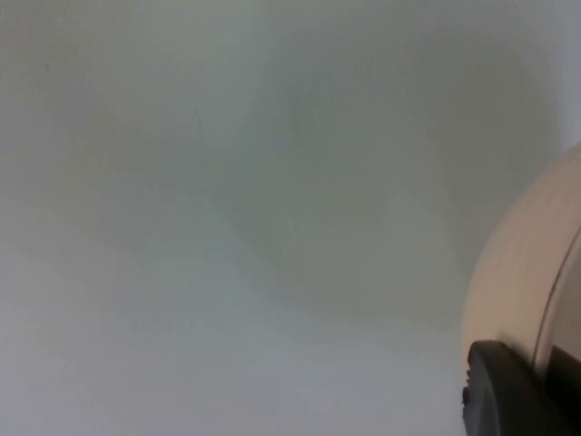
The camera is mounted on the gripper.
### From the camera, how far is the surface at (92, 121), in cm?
roughly 20.2 cm

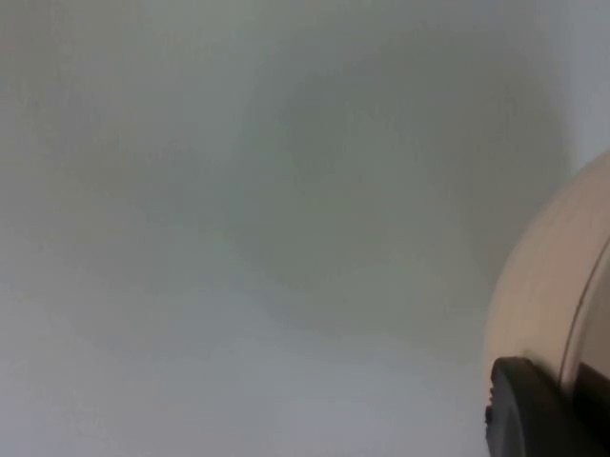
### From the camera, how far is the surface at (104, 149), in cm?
roughly 20.6 cm

